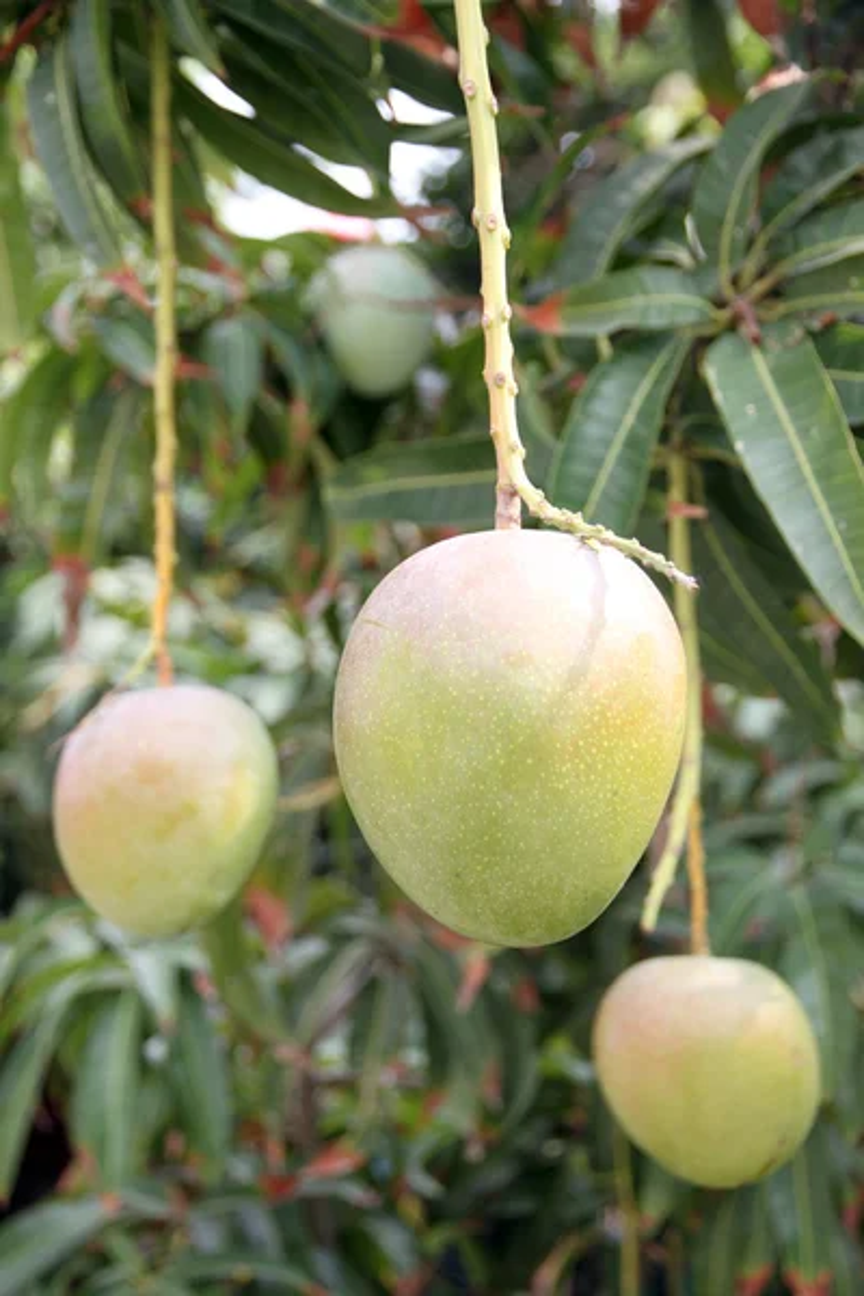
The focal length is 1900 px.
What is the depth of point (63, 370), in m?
0.992
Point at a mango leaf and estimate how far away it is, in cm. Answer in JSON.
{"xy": [759, 625], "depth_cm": 76.6}
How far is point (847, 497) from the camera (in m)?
0.623
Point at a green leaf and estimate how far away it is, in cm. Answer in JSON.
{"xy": [68, 156], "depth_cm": 71.7}
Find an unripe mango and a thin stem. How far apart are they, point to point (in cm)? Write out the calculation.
Unripe mango: pixel (513, 731), depth ≈ 49.9 cm
Thin stem: pixel (165, 351), depth ≈ 66.5 cm
Offset in the image plane ≈ 17.0 cm
Depth offset = 66.5 - 49.9 = 16.6 cm
Distance = √(offset in the image plane² + depth offset²) = √(17.0² + 16.6²) = 23.8 cm
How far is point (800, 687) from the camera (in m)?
0.771
